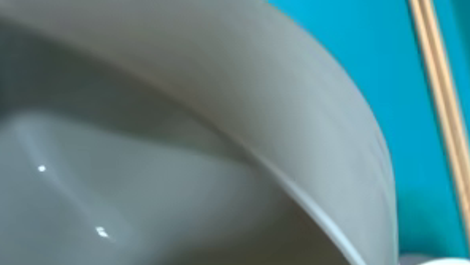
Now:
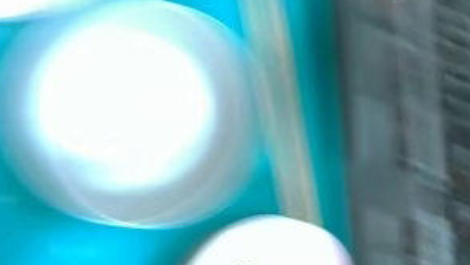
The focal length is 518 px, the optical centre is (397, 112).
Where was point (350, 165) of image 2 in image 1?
out of view
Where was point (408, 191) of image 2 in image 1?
out of view
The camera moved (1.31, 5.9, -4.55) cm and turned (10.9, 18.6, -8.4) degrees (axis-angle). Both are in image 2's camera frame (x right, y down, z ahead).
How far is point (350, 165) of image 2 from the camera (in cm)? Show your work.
In image 1: out of view, so can't triangulate
Depth ≈ 39.4 cm
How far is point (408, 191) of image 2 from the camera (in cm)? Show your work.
In image 1: out of view, so can't triangulate
Depth ≈ 36.3 cm
